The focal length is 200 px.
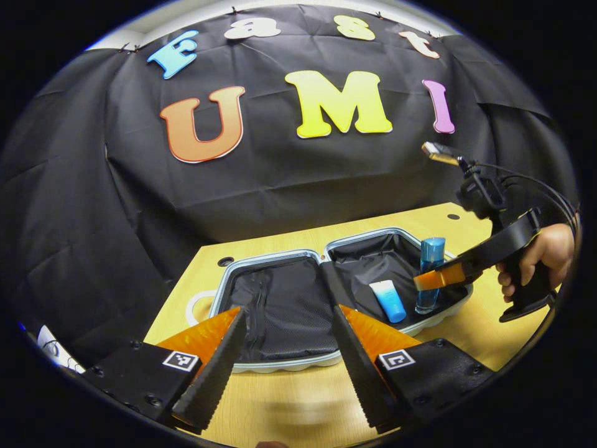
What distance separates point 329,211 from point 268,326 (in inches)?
18.43

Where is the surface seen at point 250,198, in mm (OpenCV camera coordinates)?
(-150, -92, 598)

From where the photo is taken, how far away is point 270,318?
11.25 inches

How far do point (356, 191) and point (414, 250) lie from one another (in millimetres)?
314

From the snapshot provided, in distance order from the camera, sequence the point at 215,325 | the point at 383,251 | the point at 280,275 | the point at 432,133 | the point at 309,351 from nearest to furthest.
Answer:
the point at 215,325
the point at 309,351
the point at 280,275
the point at 383,251
the point at 432,133

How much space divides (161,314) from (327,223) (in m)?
0.580

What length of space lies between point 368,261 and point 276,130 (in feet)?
1.602

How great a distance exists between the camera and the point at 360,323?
0.353 feet

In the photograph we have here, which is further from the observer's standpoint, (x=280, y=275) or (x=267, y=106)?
(x=267, y=106)

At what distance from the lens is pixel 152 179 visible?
20.14 inches

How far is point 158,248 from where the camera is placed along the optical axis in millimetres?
598

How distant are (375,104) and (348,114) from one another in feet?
0.395

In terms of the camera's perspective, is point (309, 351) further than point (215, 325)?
Yes

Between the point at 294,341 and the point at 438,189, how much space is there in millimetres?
802

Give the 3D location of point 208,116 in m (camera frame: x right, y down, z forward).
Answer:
(-0.281, -0.391, 0.490)

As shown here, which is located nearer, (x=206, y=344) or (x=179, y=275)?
(x=206, y=344)

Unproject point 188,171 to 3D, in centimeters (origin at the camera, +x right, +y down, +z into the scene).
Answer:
(-35.2, -19.4, 54.4)

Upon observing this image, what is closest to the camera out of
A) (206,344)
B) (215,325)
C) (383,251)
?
(206,344)

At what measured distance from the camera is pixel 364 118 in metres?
0.530

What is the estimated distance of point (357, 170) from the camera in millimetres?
597

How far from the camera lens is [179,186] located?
554 millimetres

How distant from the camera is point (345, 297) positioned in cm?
27.3

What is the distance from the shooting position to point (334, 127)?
540 mm
